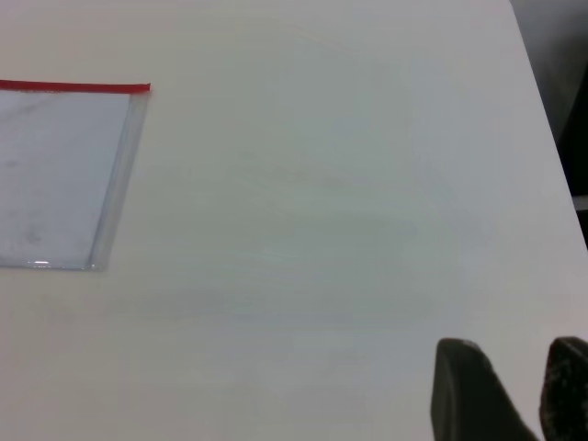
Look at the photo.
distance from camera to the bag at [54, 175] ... 542 mm.
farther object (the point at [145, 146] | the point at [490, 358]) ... The point at [145, 146].
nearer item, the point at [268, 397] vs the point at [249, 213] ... The point at [268, 397].
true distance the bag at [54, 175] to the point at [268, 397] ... 298 mm.
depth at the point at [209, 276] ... 485 mm.
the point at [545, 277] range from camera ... 482 mm.
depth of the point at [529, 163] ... 548 mm.
